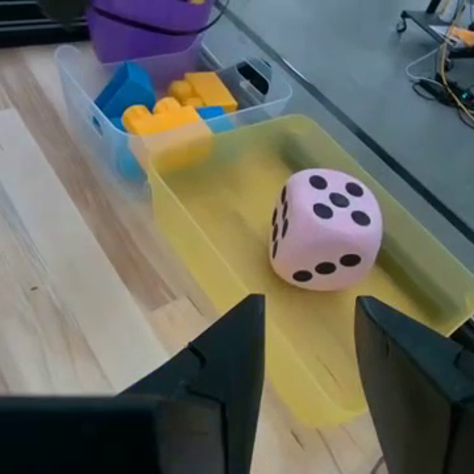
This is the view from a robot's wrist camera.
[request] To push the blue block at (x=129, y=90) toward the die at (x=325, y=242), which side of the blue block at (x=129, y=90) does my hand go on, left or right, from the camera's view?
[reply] left
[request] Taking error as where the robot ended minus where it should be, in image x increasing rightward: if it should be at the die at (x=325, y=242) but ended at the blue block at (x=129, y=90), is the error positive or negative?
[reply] negative
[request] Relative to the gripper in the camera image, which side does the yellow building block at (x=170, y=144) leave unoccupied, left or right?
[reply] right
